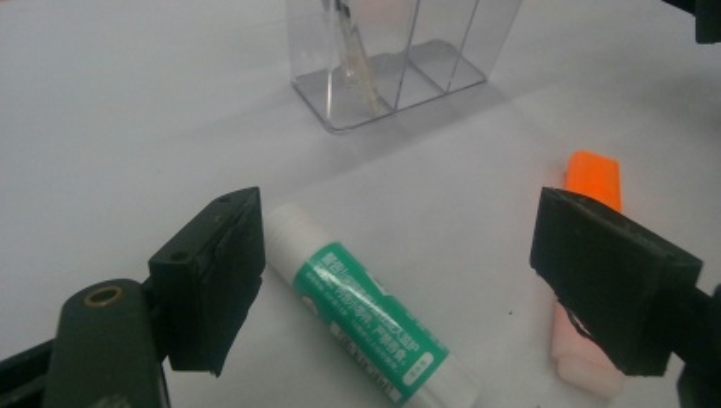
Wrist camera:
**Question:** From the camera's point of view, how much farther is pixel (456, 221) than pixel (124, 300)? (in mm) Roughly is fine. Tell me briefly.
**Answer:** Roughly 121 millimeters.

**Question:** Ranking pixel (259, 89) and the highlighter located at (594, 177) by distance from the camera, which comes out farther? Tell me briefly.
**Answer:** Pixel (259, 89) is farther.

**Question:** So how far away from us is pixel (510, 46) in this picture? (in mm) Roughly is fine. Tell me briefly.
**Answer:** 289 millimeters, roughly.

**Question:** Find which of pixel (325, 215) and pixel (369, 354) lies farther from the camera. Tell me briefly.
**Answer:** pixel (325, 215)

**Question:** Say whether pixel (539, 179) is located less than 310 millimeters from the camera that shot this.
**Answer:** Yes

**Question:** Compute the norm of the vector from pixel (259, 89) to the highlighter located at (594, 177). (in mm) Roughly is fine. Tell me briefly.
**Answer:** Roughly 198 millimeters in a straight line.

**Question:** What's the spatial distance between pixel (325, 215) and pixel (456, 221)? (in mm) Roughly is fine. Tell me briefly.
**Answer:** Best guess: 64 millimeters.

